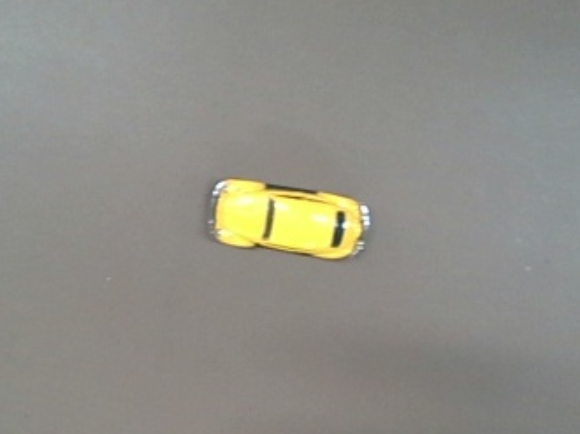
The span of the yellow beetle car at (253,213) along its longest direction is 11.8 cm.
